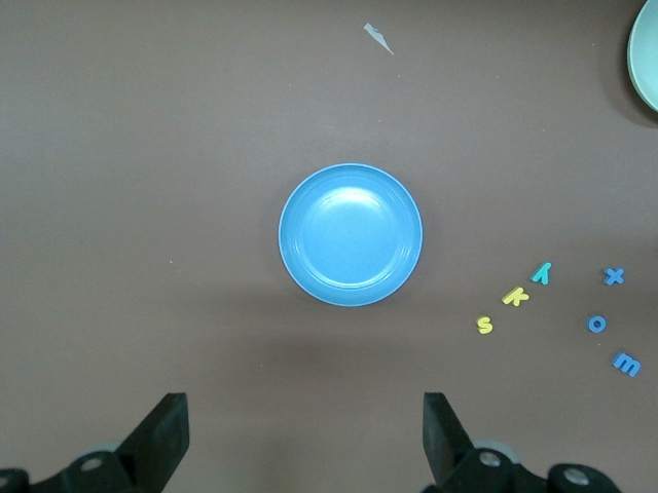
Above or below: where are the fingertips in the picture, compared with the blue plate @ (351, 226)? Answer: The fingertips appear below the blue plate @ (351, 226) in the picture.
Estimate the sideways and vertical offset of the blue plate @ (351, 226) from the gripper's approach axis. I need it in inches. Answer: The gripper should go 1.4 in right and 2.4 in up.
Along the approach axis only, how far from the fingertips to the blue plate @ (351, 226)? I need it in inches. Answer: Something like 16.0 in.
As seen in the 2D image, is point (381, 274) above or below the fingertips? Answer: Point (381, 274) appears above the fingertips in the 2D image.
